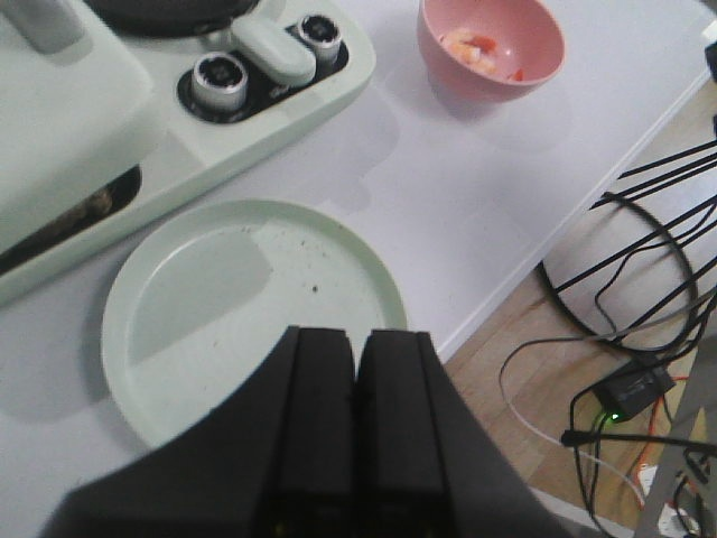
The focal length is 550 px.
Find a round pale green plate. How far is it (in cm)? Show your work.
Location: (207, 294)
Edge pixels: (102, 358), (367, 246)
Apparent size = √((367 - 102)² + (358 - 246)²) = 288 px
Real size ≈ 17.8 cm
Depth = focal length · real size / apparent size = 550 · 17.8 / 288 = 34.0 cm
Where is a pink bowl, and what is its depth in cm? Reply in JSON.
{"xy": [523, 28], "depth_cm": 51.0}
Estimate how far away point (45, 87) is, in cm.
24.9
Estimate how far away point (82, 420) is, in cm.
30.8
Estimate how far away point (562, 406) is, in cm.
130.2
